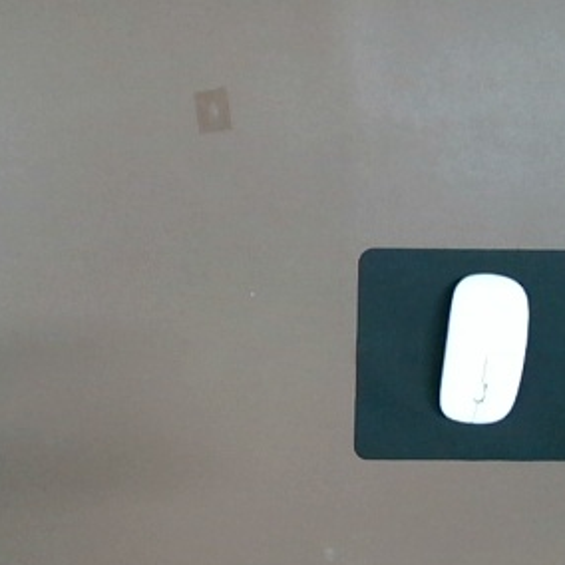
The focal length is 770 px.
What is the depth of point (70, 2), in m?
0.552
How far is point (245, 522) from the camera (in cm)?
60.5
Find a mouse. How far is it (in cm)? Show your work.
Position in the image: (484, 351)
Opposite edges: (475, 422), (495, 274)
Apparent size = sqrt((495 - 475)**2 + (422 - 274)**2) = 149 px
Physical size ~ 11.1 cm
Distance = focal length * physical size / apparent size = 770 * 11.1 / 149 = 57.4 cm
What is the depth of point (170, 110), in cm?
56.2
